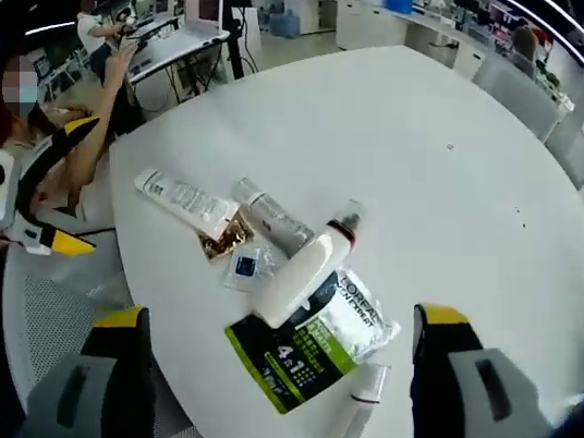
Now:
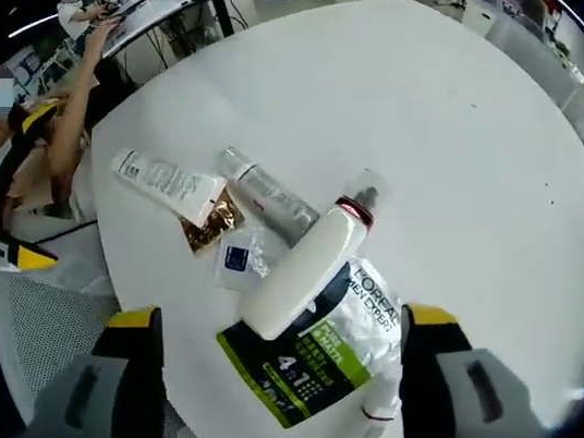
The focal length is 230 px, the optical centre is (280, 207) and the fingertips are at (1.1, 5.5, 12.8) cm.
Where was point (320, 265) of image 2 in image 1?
[314, 269]
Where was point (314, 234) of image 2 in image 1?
[307, 248]
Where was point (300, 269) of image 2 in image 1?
[295, 275]
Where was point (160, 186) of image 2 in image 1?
[182, 204]
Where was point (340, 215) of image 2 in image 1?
[330, 234]
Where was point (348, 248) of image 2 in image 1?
[334, 260]
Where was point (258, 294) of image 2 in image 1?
[264, 294]
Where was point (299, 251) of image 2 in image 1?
[295, 261]
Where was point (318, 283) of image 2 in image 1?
[312, 283]
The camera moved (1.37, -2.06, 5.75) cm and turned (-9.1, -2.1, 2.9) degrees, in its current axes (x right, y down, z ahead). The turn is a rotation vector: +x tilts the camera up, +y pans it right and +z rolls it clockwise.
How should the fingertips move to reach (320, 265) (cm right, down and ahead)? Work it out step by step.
In image 1: (314, 269)
Lens distortion: small
With the camera's turn undone = (314, 269) rotated by (9.1, 2.1, -2.9) degrees = (324, 229)
Parallax in y = 229 - 265 = -36 px
Pixels from centre = 229 - 207 = 22 px
Depth = (focal length * move down - pixels from centre * move ahead) / parallax = (230 * (-2.06) - 22 * 5.75) / (-36) = (-473.8 - 126.5) / (-36) = -600.3 / (-36) = 16.7 cm
Right of the camera = (x - centre x) * depth / focal length = (320 - 280) * 16.7 / 230 = 2.9 cm
Down from the camera = (y - centre y) * depth / focal length = (265 - 207) * 16.7 / 230 = 4.2 cm
From the fingertips = (right, down, depth) - fingertips = (2.9, 4.2, 16.7) - (1.1, 5.5, 12.8) = (1.8, -1.3, 3.9) cm
Between the fingers? no
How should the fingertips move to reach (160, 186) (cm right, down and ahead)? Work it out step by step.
In image 1: (182, 204)
Lens distortion: too large to triangulate
Depth ~ 23.6 cm
Right of the camera ~ -13.7 cm
Down from the camera ~ -2.4 cm
From the fingertips = (right, down, depth) - fingertips = (-13.7, -2.4, 23.6) - (1.1, 5.5, 12.8) = (-14.8, -7.9, 10.8) cm
Between the fingers? no
